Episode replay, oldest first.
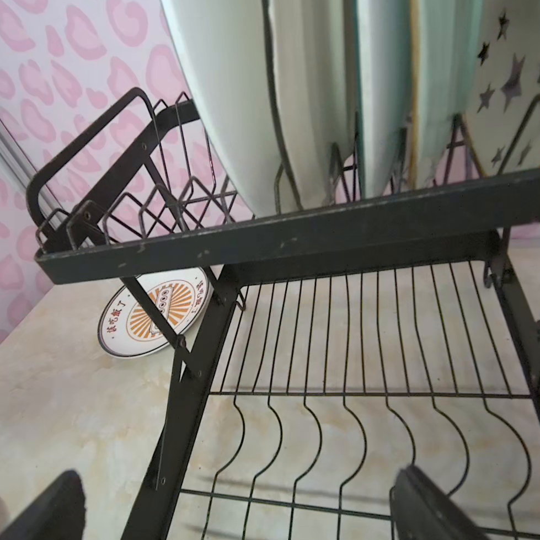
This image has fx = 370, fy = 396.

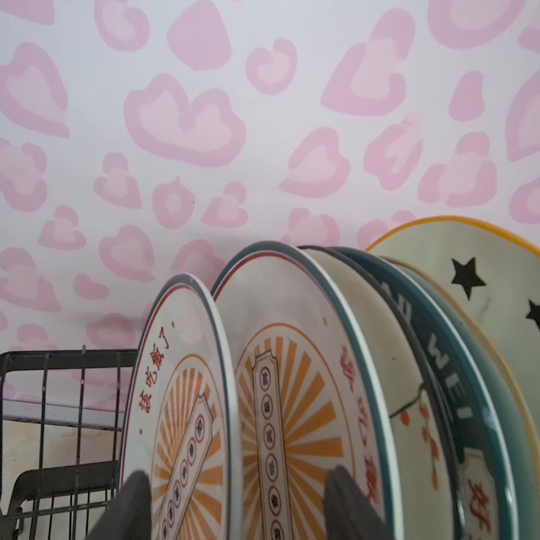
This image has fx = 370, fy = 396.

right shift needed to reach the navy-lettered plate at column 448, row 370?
Yes.

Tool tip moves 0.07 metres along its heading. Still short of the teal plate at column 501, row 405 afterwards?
No.

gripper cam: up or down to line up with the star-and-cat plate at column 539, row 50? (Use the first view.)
up

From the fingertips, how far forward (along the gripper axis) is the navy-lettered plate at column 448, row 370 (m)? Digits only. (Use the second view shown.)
0.047

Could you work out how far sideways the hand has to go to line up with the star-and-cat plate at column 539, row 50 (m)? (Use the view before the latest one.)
right by 0.135

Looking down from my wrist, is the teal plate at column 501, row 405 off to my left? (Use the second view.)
No.

